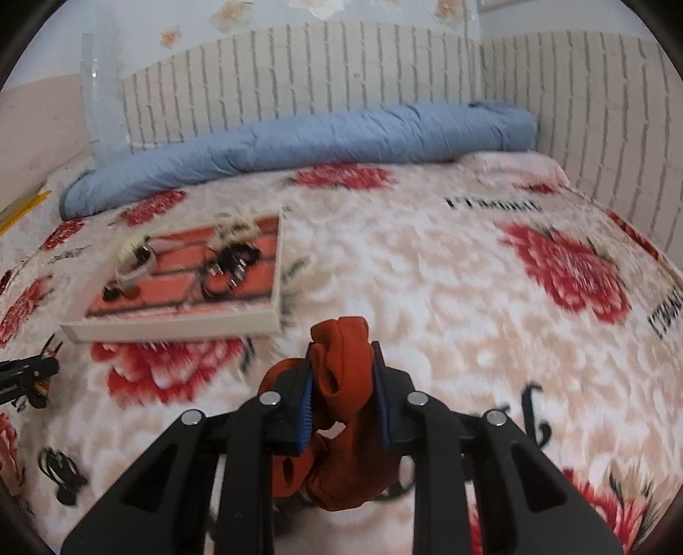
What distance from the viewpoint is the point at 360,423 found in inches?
3.34

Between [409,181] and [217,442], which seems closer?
[217,442]

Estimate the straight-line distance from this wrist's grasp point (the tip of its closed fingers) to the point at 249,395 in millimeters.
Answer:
117

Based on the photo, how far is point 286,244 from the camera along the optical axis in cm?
38.4

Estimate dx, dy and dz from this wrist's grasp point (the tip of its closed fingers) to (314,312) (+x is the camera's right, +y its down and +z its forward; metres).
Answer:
(-0.030, -0.003, 0.138)

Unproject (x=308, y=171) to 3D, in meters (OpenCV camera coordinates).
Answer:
(-0.097, -0.314, 0.711)

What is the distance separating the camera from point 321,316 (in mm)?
261

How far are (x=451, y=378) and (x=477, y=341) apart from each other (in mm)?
51

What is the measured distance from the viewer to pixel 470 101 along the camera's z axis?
38.75 inches

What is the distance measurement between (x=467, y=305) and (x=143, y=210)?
815 millimetres

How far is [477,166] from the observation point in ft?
2.19

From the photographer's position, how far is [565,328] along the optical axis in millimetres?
212

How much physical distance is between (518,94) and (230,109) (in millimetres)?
1270

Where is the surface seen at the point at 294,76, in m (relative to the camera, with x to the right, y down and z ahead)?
(-0.209, -0.892, 0.884)

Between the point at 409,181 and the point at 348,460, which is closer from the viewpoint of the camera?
the point at 348,460

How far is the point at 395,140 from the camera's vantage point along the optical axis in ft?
2.31

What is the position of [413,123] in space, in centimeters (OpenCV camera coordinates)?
(22.3, -49.7, 70.6)

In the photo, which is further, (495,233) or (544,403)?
(495,233)

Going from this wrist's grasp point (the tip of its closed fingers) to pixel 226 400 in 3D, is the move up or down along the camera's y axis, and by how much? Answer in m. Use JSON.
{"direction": "down", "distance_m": 0.064}

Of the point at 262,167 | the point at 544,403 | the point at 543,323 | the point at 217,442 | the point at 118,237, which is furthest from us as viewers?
the point at 262,167

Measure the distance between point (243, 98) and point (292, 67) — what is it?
25.7 cm

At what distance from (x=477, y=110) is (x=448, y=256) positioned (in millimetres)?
730

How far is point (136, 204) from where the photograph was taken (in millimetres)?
669

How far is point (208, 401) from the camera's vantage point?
0.606 feet

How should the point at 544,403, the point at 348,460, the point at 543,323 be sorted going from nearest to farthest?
the point at 348,460 < the point at 544,403 < the point at 543,323

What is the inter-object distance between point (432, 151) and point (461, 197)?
0.30m

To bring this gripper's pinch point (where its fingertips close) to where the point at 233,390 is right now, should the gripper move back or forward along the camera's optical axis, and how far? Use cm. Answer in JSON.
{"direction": "forward", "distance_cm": 6.7}
